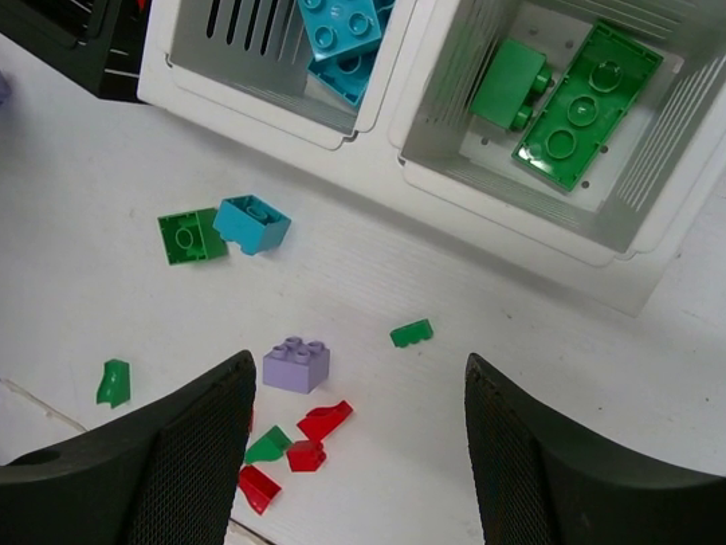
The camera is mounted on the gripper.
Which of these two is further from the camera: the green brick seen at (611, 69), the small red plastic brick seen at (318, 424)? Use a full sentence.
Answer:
Of the pair the green brick seen at (611, 69) and the small red plastic brick seen at (318, 424), the one farther out is the small red plastic brick.
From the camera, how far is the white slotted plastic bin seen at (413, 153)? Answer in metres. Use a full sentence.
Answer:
The white slotted plastic bin seen at (413, 153) is at a depth of 0.179 m.
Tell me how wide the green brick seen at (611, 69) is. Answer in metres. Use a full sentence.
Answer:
Width-wise, the green brick seen at (611, 69) comes in at 0.032 m.
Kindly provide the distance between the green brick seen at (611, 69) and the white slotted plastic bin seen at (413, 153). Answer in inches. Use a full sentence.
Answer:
In the real scene, the green brick seen at (611, 69) and the white slotted plastic bin seen at (413, 153) are separated by 4.4 in, point to point.
